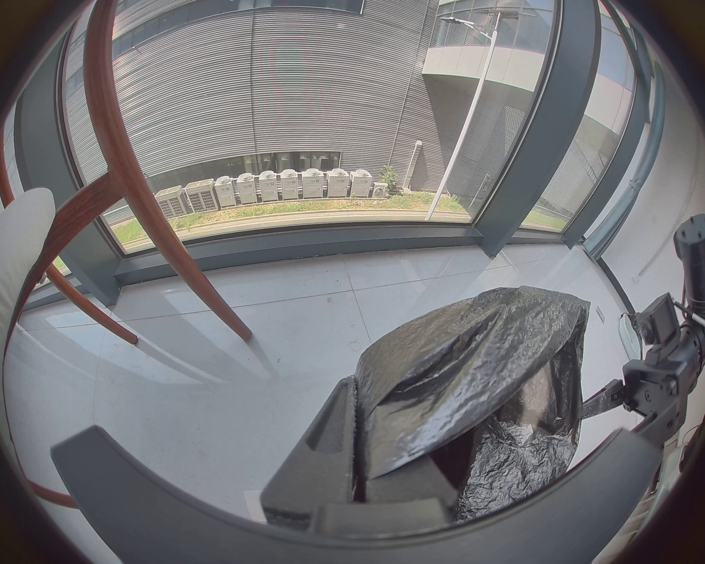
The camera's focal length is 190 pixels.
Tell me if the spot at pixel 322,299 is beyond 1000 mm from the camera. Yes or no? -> No
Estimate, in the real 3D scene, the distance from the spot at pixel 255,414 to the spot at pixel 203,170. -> 573 mm
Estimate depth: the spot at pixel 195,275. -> 209 mm
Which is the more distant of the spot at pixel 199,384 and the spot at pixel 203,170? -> The spot at pixel 203,170
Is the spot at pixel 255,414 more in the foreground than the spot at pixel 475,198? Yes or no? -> Yes
